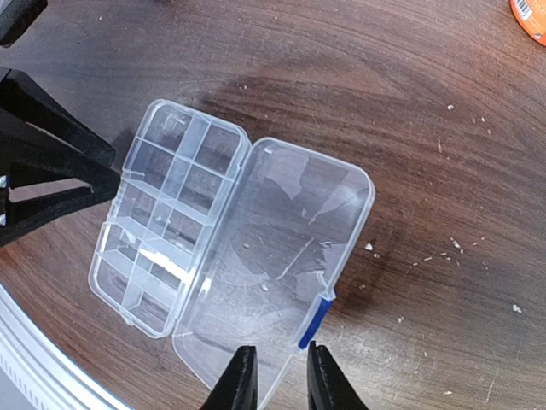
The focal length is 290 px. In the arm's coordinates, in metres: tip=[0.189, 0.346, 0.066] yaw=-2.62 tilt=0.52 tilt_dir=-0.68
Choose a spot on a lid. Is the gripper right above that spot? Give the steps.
Lid: at (290, 230)
Spot straight below the gripper: (302, 313)
Gap right in the image ≈ -0.006 m
Gap up in the image ≈ 0.045 m
Image right, in the arm's axes = (cos(yaw), sin(yaw)) = (cos(-2.62), sin(-2.62)) = (-0.867, -0.498)
Image up, in the arm's axes = (-sin(yaw), cos(yaw)) = (0.498, -0.867)
Move = gap right * image right + gap up * image up = -0.006 * (-0.867, -0.498) + 0.045 * (0.498, -0.867) = (0.028, -0.036) m
Target = tip + move = (0.189, 0.346) + (0.028, -0.036) = (0.217, 0.310) m
Distance to move = sqrt(0.028^2 + (-0.036)^2) = 0.046 m
Lined up (within 0.02 m)? 0.046 >= 0.02, so no
